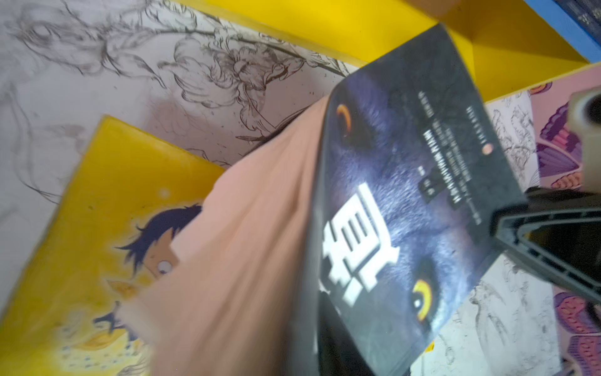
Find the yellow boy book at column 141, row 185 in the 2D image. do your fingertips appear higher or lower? In the 2D image, the fingertips appear lower than the yellow boy book at column 141, row 185.
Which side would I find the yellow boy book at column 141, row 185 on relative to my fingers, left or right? That's left.
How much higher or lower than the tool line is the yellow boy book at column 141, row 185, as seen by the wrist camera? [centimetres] I'd say 3.5 centimeters up.
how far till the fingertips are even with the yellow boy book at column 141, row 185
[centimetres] That'd be 4.2 centimeters.
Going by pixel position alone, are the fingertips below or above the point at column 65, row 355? In the photo, the fingertips are above the point at column 65, row 355.
